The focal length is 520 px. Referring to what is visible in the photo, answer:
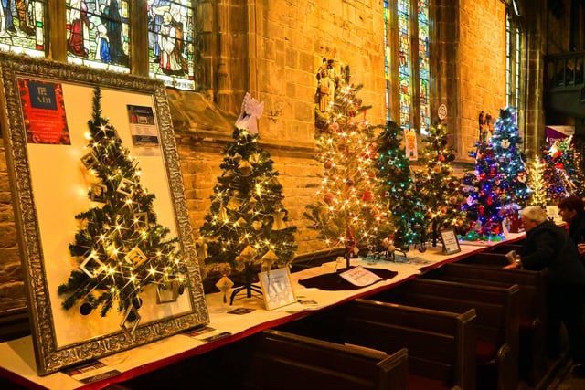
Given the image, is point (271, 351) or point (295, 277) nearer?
point (271, 351)

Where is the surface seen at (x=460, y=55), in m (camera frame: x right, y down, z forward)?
(2.99, -2.49, 9.20)

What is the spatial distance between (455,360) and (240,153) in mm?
1912

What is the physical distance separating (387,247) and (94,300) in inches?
131

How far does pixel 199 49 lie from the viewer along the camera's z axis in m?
5.04

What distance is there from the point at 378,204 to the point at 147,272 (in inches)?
107

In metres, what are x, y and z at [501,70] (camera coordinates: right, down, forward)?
(4.40, -2.62, 10.88)

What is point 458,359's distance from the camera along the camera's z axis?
10.4 feet

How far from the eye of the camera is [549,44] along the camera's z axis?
1379cm

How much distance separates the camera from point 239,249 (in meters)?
3.41

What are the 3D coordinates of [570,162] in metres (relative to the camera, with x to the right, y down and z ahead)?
(5.78, -0.68, 10.73)

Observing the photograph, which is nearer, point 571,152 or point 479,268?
point 479,268

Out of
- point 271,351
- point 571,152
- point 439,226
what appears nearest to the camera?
point 271,351

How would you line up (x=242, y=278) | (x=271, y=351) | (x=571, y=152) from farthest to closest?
(x=571, y=152) > (x=242, y=278) > (x=271, y=351)

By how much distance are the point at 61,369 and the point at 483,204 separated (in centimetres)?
621

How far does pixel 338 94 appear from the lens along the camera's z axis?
4793 mm

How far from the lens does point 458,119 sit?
9250 millimetres

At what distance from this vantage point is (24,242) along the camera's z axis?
2.25m

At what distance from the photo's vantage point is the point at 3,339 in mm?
2980

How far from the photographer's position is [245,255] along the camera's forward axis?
3383 mm

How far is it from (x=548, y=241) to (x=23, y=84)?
173 inches

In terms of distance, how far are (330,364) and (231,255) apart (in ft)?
3.52

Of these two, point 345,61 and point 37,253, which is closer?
point 37,253
